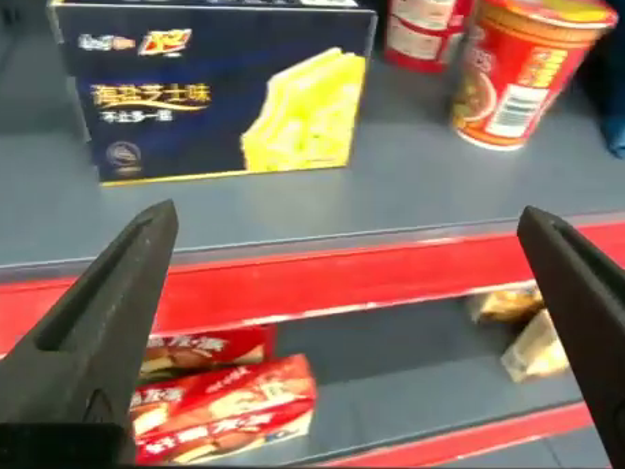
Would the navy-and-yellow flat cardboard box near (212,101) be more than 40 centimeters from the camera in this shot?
no
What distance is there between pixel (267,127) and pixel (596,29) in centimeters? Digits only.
22.7
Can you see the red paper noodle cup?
yes
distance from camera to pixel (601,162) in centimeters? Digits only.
37.1
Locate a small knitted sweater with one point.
small knitted sweater not found
